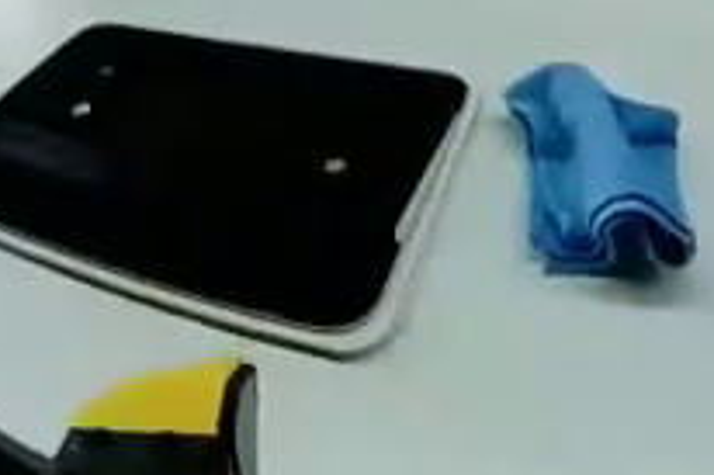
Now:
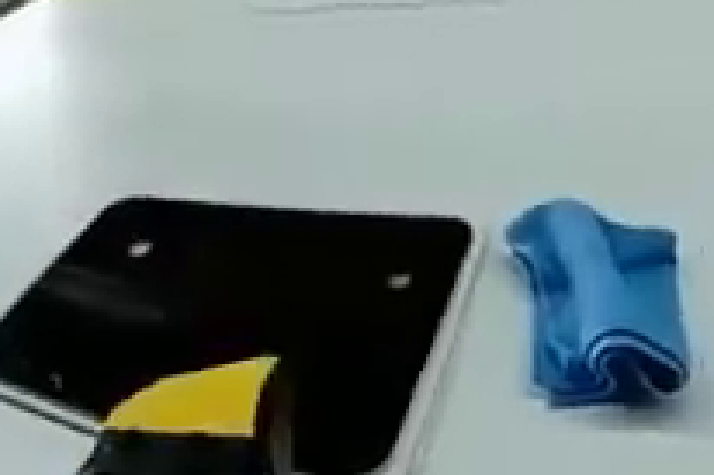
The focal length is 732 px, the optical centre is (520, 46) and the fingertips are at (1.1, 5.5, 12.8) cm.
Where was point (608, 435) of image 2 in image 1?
[605, 307]
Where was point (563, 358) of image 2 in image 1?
[562, 223]
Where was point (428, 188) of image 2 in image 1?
[420, 42]
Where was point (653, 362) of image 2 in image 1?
[663, 232]
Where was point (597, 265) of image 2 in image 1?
[603, 132]
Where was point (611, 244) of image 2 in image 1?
[618, 114]
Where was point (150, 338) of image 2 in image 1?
[117, 167]
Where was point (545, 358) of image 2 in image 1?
[543, 221]
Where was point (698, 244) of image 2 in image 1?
[696, 134]
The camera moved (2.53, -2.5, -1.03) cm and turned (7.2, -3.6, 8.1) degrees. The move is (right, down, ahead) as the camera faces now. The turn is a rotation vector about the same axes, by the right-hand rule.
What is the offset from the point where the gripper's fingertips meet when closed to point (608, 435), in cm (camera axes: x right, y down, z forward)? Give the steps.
Same point in image 1: (605, 307)
Lens distortion: noticeable, but triangulation still works here
With the camera's turn undone = (605, 307) rotated by (-7.2, 3.6, -8.1) degrees = (703, 400)
Disparity in x = 703 - 608 = 95 px
Pixels from centre = 703 - 520 = 183 px
Depth = (focal length * move right - pixels from centre * move ahead) / disparity = (732 * 2.53 - 183 * (-1.03)) / 95 = (1851.96 - (-188.49)) / 95 = 2040.45 / 95 = 21.5 cm
Right of the camera: about 2.9 cm
Down from the camera: about 12.8 cm
Offset = (right, down, depth) - fingertips = (2.9, 12.8, 21.5) - (1.1, 5.5, 12.8) = (1.8, 7.3, 8.7) cm
Between the fingers? no
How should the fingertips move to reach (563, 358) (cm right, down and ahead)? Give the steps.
Same point in image 1: (562, 223)
Lens distortion: noticeable, but triangulation still works here
With the camera's turn undone = (562, 223) rotated by (-7.2, 3.6, -8.1) degrees = (643, 314)
Disparity in x = 643 - 563 = 80 px
Pixels from centre = 643 - 520 = 123 px
Depth = (focal length * move right - pixels from centre * move ahead) / disparity = (732 * 2.53 - 123 * (-1.03)) / 80 = (1851.96 - (-126.69)) / 80 = 1978.65 / 80 = 24.7 cm
Right of the camera: about 1.5 cm
Down from the camera: about 11.3 cm
Offset = (right, down, depth) - fingertips = (1.5, 11.3, 24.7) - (1.1, 5.5, 12.8) = (0.4, 5.8, 11.9) cm
Between the fingers? no
